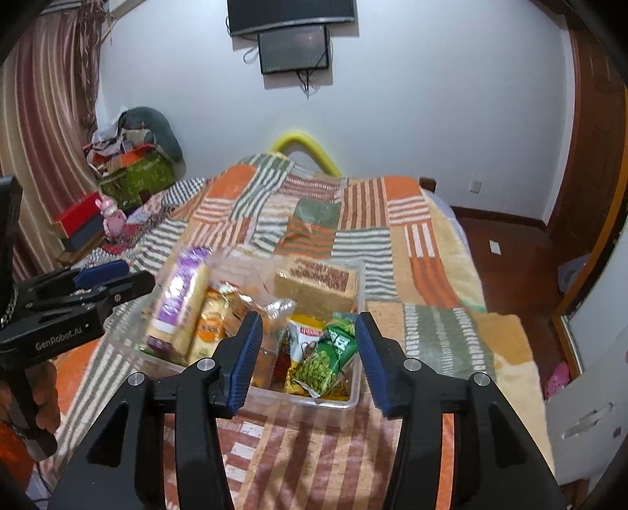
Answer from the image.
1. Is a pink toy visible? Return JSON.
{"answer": true}
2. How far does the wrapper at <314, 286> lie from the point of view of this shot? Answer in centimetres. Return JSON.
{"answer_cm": 20.4}
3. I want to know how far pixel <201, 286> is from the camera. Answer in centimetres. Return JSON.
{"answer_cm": 22.0}
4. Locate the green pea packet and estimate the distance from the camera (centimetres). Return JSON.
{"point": [327, 360], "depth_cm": 15.4}
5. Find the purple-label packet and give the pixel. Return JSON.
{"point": [176, 298]}
